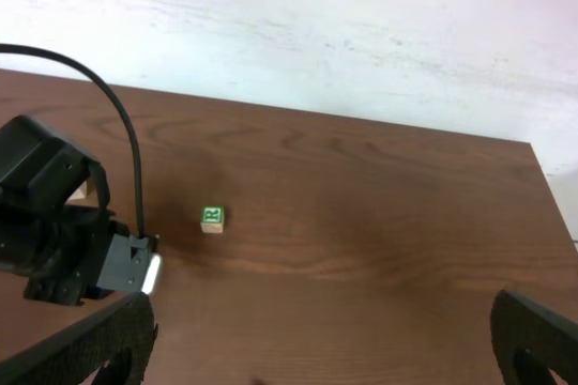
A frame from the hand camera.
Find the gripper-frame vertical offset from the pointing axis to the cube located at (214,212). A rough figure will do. down 17cm
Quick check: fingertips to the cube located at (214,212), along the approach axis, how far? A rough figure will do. 38cm
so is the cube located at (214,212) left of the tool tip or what yes
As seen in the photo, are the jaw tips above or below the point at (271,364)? above
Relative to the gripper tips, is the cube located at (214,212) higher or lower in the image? higher
